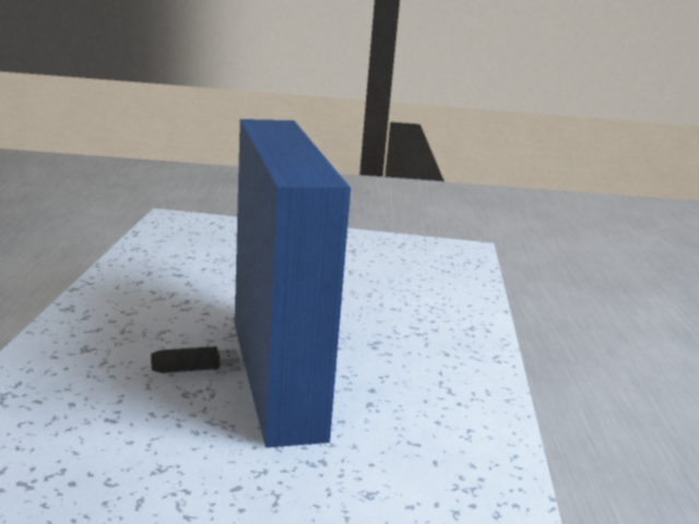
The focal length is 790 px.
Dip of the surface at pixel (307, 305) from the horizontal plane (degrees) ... 90
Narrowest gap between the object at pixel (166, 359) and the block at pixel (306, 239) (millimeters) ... 4
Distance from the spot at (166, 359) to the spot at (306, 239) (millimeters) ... 154
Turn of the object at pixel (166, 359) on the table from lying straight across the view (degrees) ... 16
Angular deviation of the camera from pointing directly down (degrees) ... 68
